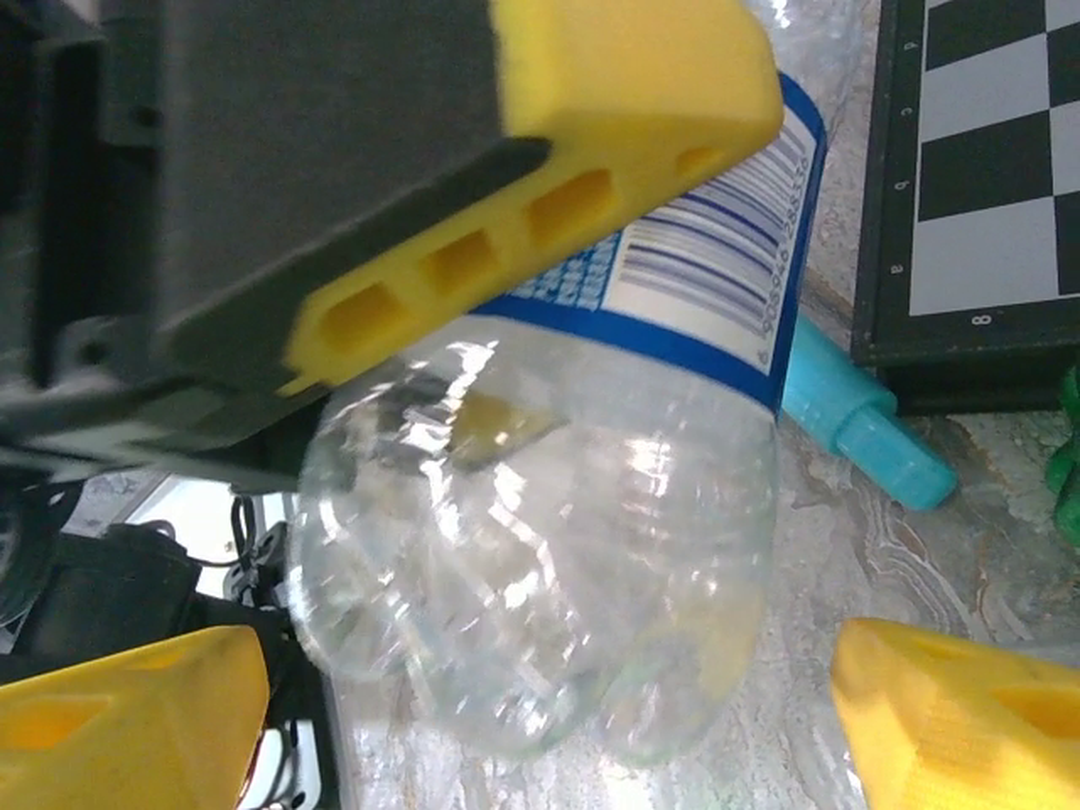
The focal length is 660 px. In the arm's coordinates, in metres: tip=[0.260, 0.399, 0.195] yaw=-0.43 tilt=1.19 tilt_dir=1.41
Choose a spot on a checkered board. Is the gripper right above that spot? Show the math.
Checkered board: at (972, 194)
Where the gripper would land: (549, 655)
Error right in the picture ≈ 0.103 m
Error up in the picture ≈ 0.171 m
Picture right, in the arm's axes = (cos(yaw), sin(yaw)) = (cos(-0.43), sin(-0.43)) = (0.909, -0.417)
Picture up, in the arm's axes = (-sin(yaw), cos(yaw)) = (0.417, 0.909)
Move = error right × picture right + error up × picture up = 0.103 × (0.909, -0.417) + 0.171 × (0.417, 0.909) = (0.165, 0.112) m
Target = tip + move = (0.260, 0.399) + (0.165, 0.112) = (0.425, 0.511) m
Distance to move = √(0.165² + 0.112²) = 0.199 m
Lined up (within 0.02 m)? 0.199 ≥ 0.02, so no
